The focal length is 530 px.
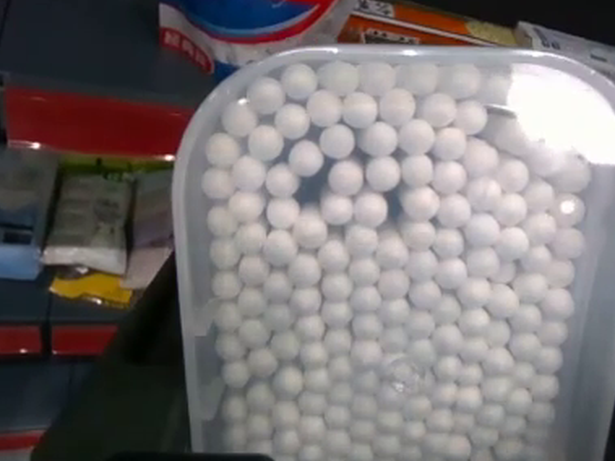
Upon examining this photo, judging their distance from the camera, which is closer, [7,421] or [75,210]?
[75,210]

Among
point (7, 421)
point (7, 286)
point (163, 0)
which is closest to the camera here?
point (163, 0)

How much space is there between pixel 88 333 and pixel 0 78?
1.432ft

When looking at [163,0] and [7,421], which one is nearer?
[163,0]

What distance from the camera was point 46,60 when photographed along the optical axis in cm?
36.7

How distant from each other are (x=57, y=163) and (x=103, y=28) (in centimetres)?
41.8

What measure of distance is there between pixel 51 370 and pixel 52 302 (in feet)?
1.303

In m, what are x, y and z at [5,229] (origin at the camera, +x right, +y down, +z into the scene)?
(-0.379, -0.001, 0.691)

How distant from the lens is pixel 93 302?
2.363 ft

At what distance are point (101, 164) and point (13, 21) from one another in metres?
0.433

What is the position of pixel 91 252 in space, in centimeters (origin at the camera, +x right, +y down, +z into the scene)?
(-28.0, 2.9, 71.1)

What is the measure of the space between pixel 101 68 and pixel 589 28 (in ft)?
2.122

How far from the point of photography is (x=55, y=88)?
0.359m

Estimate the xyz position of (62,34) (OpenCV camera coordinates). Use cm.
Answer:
(-17.3, -13.8, 38.5)

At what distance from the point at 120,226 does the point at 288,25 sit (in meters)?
0.474

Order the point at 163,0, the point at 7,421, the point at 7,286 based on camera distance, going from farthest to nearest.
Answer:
the point at 7,421, the point at 7,286, the point at 163,0

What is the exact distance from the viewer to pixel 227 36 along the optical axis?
0.369 meters

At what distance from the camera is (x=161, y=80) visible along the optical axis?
1.263ft

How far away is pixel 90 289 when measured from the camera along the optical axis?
719mm

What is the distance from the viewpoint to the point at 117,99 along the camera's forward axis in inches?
14.53

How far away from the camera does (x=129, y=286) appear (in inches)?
28.52

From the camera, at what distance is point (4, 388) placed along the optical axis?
1.009 m
